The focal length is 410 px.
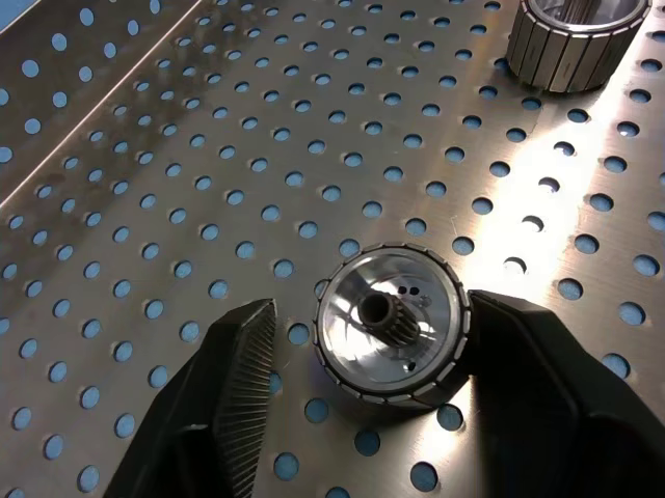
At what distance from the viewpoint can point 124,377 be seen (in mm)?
121

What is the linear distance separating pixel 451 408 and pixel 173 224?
108 millimetres

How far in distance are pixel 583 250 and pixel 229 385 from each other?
0.335 feet

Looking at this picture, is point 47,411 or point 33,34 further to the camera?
point 33,34

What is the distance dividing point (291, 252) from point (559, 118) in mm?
102

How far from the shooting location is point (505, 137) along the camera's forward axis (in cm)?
13.8

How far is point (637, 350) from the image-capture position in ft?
0.327

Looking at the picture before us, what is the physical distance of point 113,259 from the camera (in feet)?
0.465

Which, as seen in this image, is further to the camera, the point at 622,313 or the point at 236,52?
the point at 236,52

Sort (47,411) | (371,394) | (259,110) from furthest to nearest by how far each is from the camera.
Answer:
1. (259,110)
2. (47,411)
3. (371,394)

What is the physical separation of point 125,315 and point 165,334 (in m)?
0.017

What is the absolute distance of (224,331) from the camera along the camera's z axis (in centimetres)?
8.4

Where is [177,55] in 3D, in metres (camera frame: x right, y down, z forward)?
(-0.075, -0.093, 0.190)

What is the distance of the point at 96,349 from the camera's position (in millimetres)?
127

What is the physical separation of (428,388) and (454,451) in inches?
0.86

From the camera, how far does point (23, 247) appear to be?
0.151 meters

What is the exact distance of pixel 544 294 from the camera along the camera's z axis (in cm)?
11.0

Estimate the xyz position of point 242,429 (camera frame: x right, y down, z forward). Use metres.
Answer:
(-0.018, 0.034, 0.076)

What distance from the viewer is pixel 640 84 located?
5.49 inches

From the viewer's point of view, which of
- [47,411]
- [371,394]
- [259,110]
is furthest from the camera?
[259,110]

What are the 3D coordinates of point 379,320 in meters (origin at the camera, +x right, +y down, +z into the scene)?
(0.010, 0.015, 0.090)

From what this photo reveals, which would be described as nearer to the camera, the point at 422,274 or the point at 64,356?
the point at 422,274
